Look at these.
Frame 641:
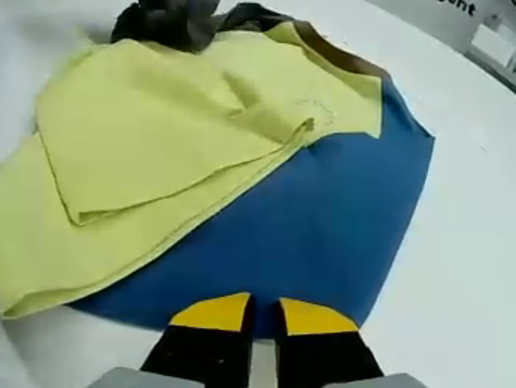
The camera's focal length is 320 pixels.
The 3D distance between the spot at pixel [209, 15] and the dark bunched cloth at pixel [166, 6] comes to 4 cm.
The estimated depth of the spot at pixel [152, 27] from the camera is 22 cm.
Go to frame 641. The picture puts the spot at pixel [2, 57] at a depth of 19 cm.
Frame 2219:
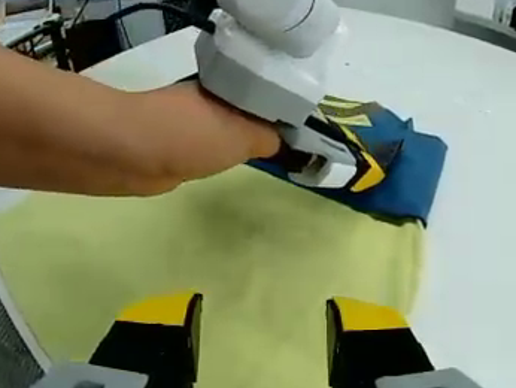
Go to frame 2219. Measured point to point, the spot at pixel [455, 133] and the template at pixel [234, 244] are 31 cm apart.
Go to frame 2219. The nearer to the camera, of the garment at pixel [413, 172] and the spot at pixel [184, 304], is the spot at pixel [184, 304].
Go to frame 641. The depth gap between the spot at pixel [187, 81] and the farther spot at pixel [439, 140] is 7 cm.
